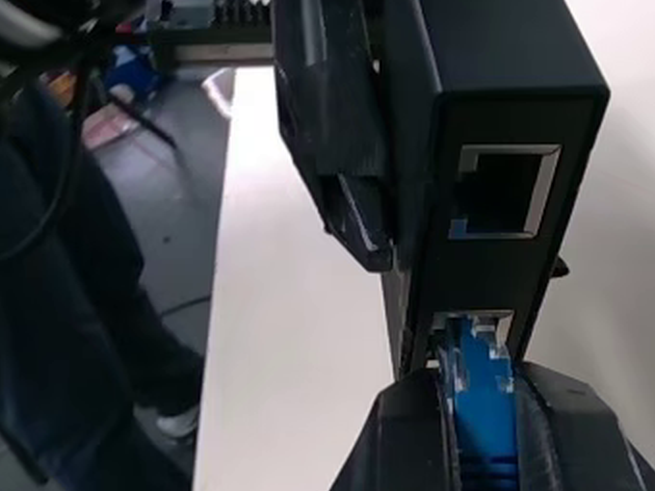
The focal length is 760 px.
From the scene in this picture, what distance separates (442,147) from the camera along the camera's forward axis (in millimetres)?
86

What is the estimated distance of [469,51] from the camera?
3.38 inches

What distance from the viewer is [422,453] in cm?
7.0

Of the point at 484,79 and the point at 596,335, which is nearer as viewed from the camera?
the point at 484,79

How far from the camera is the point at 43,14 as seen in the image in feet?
0.77

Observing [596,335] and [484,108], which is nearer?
[484,108]

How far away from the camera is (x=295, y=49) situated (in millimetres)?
121

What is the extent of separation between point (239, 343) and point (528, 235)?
0.22 meters

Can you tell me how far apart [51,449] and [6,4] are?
756 millimetres

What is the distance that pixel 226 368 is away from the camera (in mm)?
292

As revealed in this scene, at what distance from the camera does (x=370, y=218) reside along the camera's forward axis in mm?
106

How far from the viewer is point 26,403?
0.86 metres

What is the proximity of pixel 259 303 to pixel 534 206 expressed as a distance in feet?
0.75

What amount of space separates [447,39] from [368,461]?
47 millimetres

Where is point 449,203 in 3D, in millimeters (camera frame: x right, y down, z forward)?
(15, -5, 92)

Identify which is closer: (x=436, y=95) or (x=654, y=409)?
(x=436, y=95)

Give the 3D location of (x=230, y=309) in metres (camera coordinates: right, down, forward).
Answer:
(-0.039, 0.027, 0.318)

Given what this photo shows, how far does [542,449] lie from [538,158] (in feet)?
0.11

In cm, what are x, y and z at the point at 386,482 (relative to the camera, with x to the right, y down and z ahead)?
(0.5, 2.1, 6.7)

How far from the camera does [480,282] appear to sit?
0.325ft
